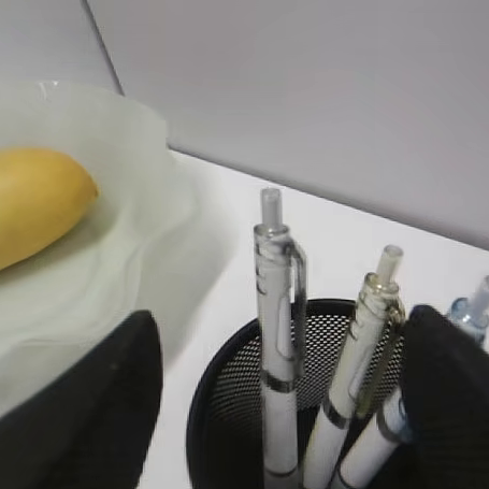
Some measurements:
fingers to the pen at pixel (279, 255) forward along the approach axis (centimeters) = 2.6
